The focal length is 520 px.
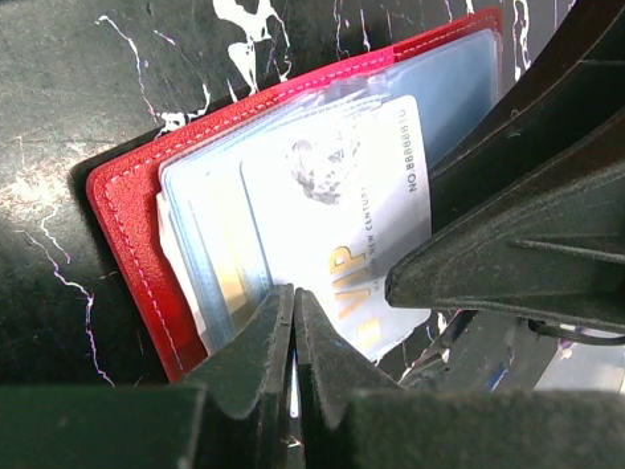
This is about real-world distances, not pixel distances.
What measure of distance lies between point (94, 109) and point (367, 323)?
0.344 feet

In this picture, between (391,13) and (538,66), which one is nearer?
(538,66)

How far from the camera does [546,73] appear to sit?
156 mm

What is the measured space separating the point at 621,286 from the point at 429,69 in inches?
3.58

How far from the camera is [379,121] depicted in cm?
14.3

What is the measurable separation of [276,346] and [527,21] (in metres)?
0.248

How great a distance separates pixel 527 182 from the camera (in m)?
0.138

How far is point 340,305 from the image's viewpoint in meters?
0.160

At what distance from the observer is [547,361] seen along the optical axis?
1.382 feet

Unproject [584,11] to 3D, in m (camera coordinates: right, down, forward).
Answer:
(0.081, -0.066, 0.155)

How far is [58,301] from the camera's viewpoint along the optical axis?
0.111m

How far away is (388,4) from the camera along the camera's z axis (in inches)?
7.07

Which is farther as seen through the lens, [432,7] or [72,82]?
[432,7]

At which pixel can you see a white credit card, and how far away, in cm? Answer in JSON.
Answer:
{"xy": [348, 217], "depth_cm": 14.8}

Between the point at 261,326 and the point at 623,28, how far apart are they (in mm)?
131

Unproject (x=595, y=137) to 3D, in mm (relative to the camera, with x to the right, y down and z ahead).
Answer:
(72, -25, 133)

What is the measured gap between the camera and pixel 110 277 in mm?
120

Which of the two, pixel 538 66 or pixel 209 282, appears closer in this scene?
pixel 209 282
